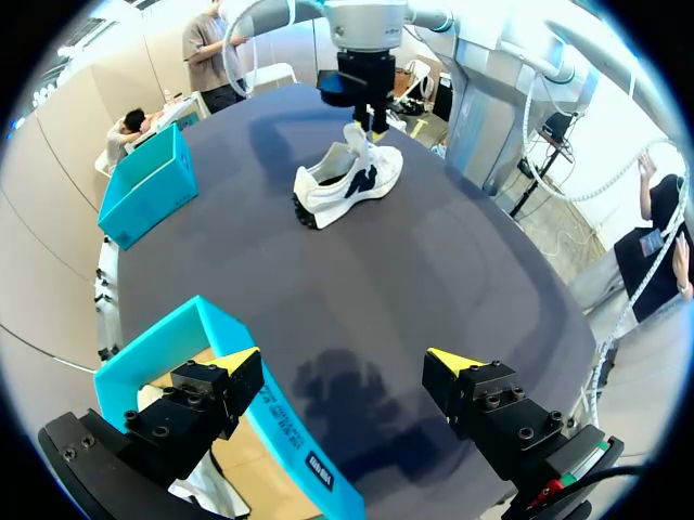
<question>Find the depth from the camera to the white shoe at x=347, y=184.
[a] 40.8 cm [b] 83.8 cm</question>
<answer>a</answer>
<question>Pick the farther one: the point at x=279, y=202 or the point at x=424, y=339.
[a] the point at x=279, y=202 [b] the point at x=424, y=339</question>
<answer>a</answer>
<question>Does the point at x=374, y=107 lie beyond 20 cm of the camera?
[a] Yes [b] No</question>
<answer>a</answer>
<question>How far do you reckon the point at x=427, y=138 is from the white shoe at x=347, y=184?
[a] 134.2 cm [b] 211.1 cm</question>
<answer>b</answer>
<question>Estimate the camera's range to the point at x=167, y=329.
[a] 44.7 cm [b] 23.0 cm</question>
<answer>b</answer>
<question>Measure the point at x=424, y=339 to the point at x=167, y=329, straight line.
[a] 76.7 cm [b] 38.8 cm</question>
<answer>b</answer>
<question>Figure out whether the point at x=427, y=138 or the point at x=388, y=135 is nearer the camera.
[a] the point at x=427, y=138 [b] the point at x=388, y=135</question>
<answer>b</answer>
